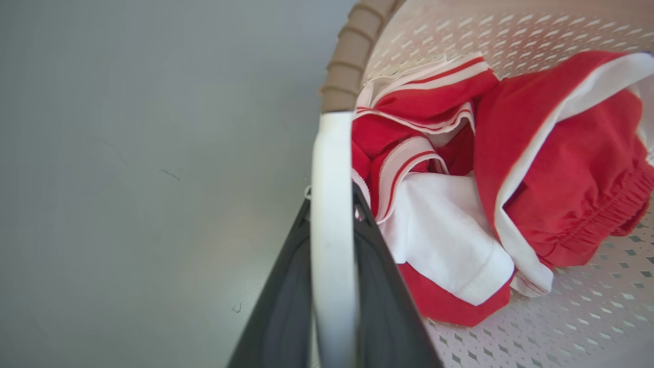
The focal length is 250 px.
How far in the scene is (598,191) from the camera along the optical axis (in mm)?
126
